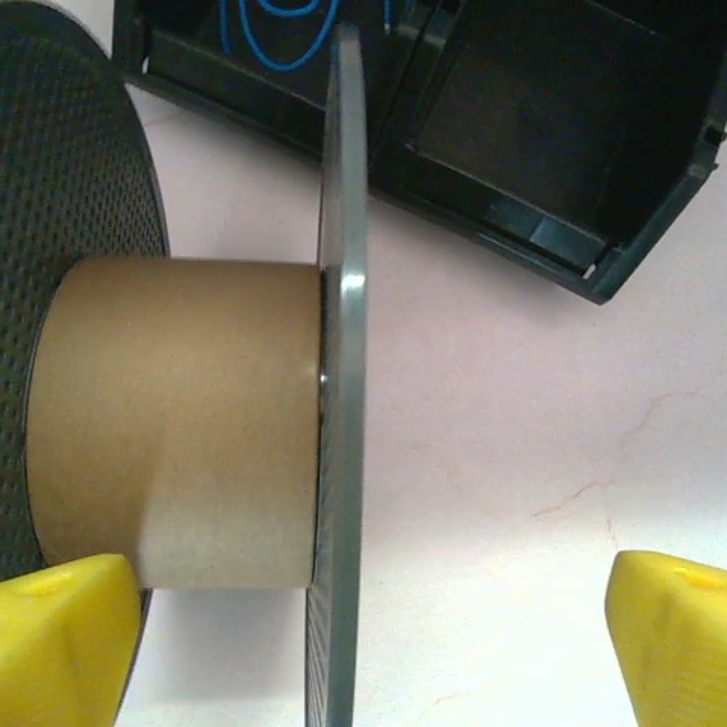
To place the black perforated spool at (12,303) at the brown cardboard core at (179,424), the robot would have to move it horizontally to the right in the image.
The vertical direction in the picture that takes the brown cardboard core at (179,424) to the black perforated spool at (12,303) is up.
